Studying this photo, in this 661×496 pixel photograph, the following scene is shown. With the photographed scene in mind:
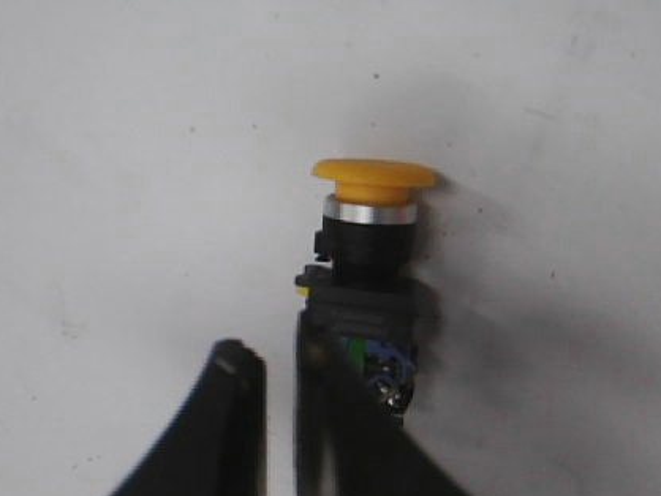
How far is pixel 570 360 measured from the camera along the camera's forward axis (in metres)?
0.259

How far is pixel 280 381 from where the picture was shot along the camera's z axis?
27.3cm

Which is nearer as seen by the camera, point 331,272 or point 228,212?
point 331,272

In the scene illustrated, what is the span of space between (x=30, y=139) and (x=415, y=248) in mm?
142

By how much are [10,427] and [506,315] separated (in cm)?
18.2

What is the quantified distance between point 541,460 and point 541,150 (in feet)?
0.324

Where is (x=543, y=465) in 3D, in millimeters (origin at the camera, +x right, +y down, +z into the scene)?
(67, 68, 263)

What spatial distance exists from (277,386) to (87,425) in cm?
7.2

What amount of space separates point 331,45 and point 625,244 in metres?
0.112

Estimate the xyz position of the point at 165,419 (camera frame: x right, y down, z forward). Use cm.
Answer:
(-5.9, 6.1, 27.8)

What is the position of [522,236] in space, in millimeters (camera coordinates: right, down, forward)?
(61, -4, 256)

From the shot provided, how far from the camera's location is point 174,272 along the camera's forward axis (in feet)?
0.893

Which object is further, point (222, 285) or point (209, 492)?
point (222, 285)

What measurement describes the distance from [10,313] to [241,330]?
0.286ft

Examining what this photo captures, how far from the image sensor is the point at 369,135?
259 millimetres

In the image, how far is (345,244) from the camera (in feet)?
0.771

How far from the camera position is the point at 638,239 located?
0.826ft

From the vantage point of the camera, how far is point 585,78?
248 millimetres

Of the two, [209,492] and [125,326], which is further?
[125,326]

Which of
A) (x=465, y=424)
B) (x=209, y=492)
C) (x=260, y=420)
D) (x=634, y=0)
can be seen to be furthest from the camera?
(x=465, y=424)

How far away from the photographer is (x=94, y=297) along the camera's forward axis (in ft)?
0.908

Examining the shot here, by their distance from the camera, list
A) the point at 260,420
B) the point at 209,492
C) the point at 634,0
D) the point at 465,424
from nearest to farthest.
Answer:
the point at 209,492
the point at 260,420
the point at 634,0
the point at 465,424

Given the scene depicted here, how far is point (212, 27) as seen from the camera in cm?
26.1
